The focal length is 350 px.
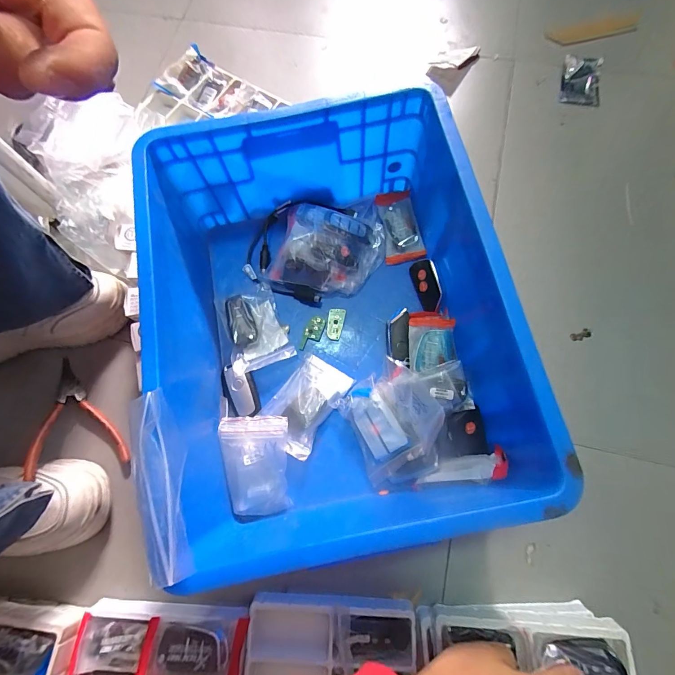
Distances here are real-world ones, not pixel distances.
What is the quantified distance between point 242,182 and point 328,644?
527 mm

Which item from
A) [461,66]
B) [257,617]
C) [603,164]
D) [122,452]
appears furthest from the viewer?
[461,66]

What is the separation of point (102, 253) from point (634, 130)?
31.44 inches

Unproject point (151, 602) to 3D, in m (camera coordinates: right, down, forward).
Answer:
(-0.206, 0.293, 0.396)

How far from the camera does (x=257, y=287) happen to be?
479mm

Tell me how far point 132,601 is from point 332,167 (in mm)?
557

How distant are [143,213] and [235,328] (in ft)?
0.539

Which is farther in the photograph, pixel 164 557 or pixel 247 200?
pixel 247 200

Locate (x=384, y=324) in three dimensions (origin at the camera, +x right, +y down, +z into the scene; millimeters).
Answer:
(61, -17, 456)

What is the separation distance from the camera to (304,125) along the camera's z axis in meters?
0.385

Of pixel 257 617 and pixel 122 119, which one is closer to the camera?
pixel 257 617

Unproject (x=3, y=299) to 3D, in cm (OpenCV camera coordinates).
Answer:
(-33.3, -3.9, 35.6)

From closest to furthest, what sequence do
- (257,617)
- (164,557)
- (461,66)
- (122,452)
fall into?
(164,557)
(257,617)
(122,452)
(461,66)

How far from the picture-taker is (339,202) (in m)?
0.507

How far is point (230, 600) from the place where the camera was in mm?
397

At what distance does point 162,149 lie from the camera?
0.376 m

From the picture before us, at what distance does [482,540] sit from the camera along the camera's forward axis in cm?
39.5

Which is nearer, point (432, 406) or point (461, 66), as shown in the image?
point (432, 406)

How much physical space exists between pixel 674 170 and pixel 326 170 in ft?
1.587

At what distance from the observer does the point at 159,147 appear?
37.2cm

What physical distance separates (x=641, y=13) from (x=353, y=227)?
649 mm

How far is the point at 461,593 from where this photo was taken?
1.259ft

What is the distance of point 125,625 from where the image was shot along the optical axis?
373 mm
